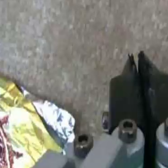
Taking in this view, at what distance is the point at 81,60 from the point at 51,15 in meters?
0.03

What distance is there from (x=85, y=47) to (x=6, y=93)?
6.1 cm

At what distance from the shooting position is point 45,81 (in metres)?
0.16

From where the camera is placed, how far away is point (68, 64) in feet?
0.51

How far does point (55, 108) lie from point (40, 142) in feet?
0.06

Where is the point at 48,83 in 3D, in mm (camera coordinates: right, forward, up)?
(-24, 159, 1)

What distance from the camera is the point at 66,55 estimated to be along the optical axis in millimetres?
156

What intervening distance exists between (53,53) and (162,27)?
0.07 m

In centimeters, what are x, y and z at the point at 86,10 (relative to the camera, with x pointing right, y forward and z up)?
(0.2, 15.3, 3.8)

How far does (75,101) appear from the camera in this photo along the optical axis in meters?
0.15

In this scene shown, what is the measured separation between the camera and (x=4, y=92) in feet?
0.55

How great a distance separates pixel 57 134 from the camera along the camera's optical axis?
149mm

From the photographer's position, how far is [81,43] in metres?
0.15

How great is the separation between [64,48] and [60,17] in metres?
0.02

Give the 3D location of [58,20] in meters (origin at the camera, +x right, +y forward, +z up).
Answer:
(-0.017, 0.159, 0.034)

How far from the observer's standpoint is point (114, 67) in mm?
146

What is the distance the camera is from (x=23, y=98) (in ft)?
0.53
